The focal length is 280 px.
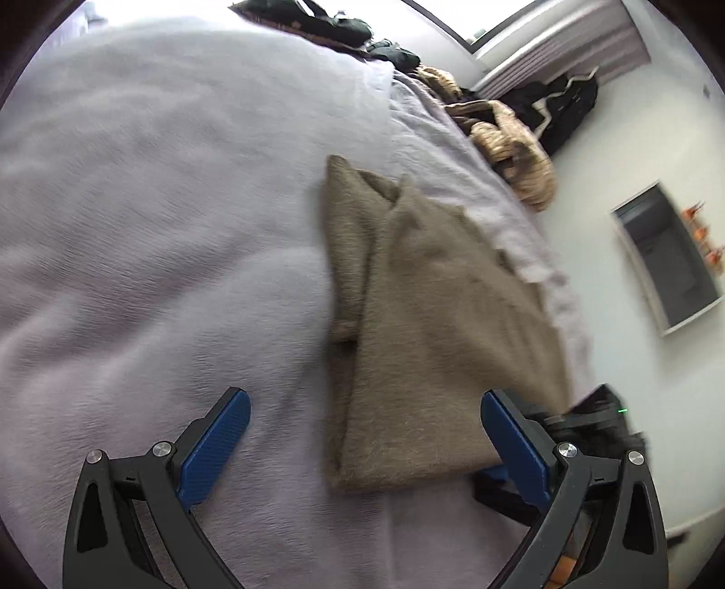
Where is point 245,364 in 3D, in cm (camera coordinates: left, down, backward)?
(5.5, 2.5, -11.8)

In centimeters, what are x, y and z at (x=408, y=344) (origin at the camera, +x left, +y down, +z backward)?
(-2.8, 2.3, -18.2)

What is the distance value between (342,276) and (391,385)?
0.233ft

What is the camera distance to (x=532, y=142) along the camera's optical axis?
0.604 metres

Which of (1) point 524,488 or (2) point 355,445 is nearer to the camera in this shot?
(1) point 524,488

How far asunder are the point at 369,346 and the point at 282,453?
7.4 centimetres

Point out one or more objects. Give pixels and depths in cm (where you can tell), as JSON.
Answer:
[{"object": "brown knitted sweater", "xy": [434, 326], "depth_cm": 21.0}, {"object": "grey framed panel", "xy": [666, 267]}, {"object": "pale lilac fleece blanket", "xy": [150, 217], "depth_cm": 10.8}, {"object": "tan striped garment", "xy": [512, 140], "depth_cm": 58.6}]

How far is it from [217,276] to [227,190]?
63 millimetres

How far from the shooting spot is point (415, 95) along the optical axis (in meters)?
0.547

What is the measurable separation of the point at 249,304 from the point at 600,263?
167.8 cm

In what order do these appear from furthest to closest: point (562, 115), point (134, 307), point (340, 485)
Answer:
point (562, 115)
point (340, 485)
point (134, 307)

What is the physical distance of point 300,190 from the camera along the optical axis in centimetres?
19.7

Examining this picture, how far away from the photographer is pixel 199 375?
10.1 centimetres

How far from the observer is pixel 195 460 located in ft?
0.206

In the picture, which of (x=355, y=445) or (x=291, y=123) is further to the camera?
(x=291, y=123)

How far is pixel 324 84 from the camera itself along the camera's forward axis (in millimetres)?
293

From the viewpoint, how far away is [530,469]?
64mm

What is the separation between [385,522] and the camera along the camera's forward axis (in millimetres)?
120
